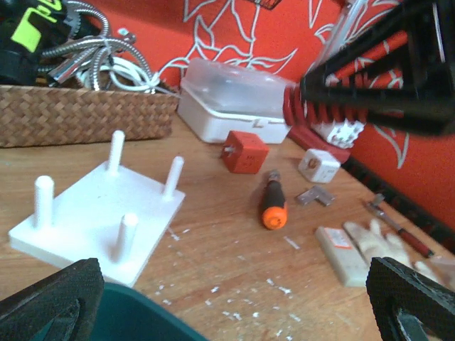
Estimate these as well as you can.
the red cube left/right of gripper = right
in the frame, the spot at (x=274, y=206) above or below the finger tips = above
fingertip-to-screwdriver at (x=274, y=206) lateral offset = right by 5.6 centimeters
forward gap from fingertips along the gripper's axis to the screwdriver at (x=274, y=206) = 26.8 centimeters
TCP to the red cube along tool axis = 38.6 centimeters
